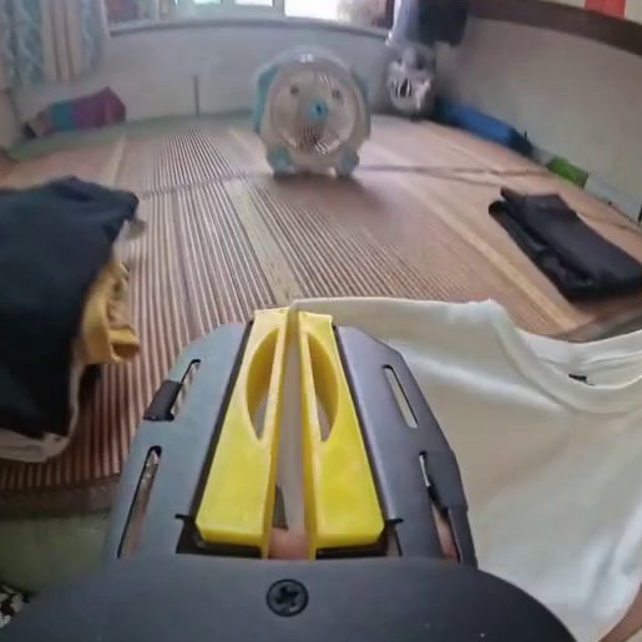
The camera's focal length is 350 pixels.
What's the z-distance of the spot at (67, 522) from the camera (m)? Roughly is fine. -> about 0.27 meters
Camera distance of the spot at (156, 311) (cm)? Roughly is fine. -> about 51 centimeters
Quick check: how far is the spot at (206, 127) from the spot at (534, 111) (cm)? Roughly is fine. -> about 176 centimeters
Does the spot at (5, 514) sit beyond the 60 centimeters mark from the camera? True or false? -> false
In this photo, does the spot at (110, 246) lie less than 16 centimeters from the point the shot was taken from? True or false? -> false
